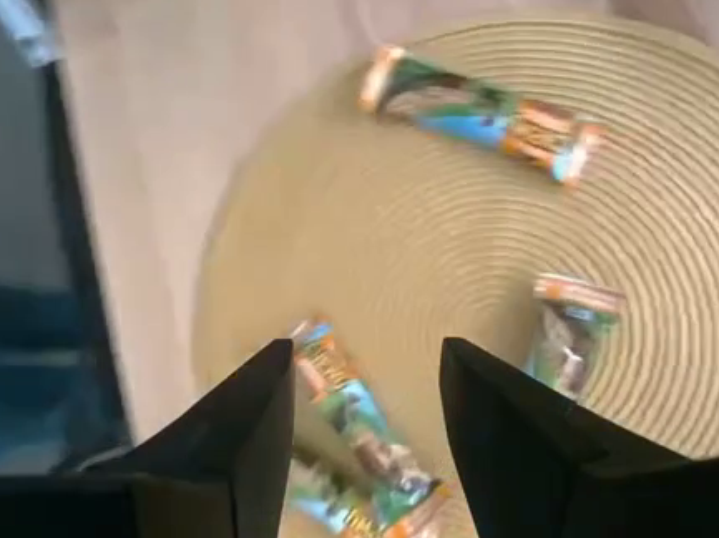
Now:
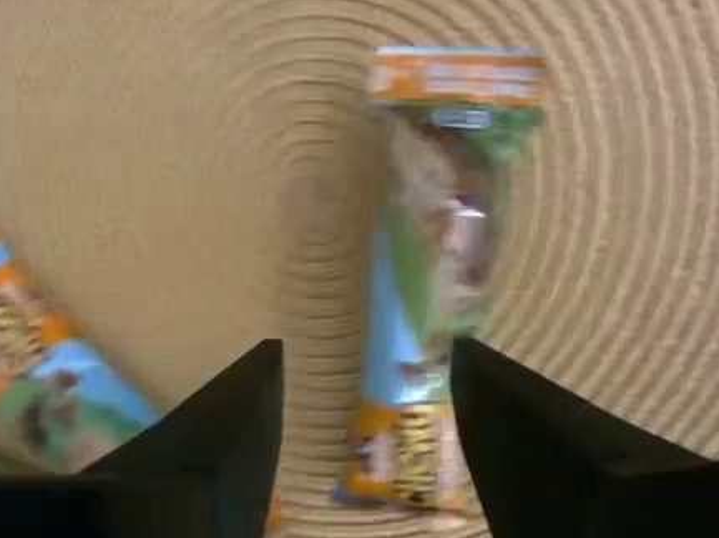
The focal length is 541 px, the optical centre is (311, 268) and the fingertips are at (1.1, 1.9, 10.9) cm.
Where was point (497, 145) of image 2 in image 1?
[595, 329]
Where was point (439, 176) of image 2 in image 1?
[564, 338]
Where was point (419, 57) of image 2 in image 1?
[561, 280]
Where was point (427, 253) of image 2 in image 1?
[553, 372]
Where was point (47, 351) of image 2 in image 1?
[346, 382]
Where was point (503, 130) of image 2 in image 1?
[599, 322]
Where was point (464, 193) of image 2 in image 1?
[573, 347]
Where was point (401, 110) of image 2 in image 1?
[548, 302]
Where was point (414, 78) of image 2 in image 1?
[559, 290]
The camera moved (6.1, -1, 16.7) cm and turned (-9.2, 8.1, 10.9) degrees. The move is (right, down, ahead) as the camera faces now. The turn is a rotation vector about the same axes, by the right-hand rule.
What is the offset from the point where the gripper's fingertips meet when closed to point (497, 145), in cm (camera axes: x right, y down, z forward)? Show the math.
Same point in image 1: (595, 329)
Lens distortion: small
Corrected for the turn = (595, 329) rotated by (9.2, -8.1, -10.9) degrees = (502, 197)
Shift in y = 197 - 145 = 52 px
Pixels from centre = 197 - 268 = -71 px
Depth = (focal length * move down - pixels from centre * move ahead) / shift = (541 * (-1) - (-71) * 16.7) / 52 = (-541 - (-1185.7)) / 52 = 644.7 / 52 = 12.4 cm
Right of the camera = (x - centre x) * depth / focal length = (497 - 311) * 12.4 / 541 = 4.3 cm
Down from the camera = (y - centre y) * depth / focal length = (145 - 268) * 12.4 / 541 = -2.8 cm
Offset = (right, down, depth) - fingertips = (4.3, -2.8, 12.4) - (1.1, 1.9, 10.9) = (3.2, -4.7, 1.5) cm
If I closed now, would that point be between the fingertips? no
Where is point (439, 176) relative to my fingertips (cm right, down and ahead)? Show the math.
Same point in image 1: (564, 338)
Lens distortion: small, but the point shifts too little to triangulate reliably
Depth by eye ≈ 12.7 cm
Right of the camera = (x - centre x) * depth / focal length = (439 - 311) * 12.7 / 541 = 3.0 cm
Down from the camera = (y - centre y) * depth / focal length = (176 - 268) * 12.7 / 541 = -2.2 cm
Offset = (right, down, depth) - fingertips = (3.0, -2.2, 12.7) - (1.1, 1.9, 10.9) = (1.9, -4.1, 1.8) cm
If I closed now, would that point be between the fingertips? no
